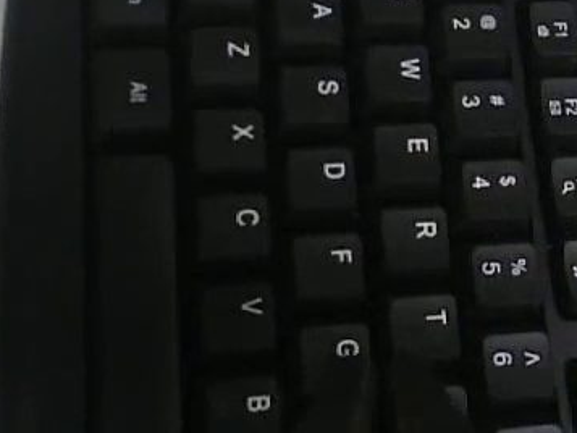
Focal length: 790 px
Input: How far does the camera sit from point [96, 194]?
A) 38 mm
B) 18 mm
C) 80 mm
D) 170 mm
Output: D)
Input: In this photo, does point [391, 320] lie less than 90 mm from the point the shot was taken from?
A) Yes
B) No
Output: B)
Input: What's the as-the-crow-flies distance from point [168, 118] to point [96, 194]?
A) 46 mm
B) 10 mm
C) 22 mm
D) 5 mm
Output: C)
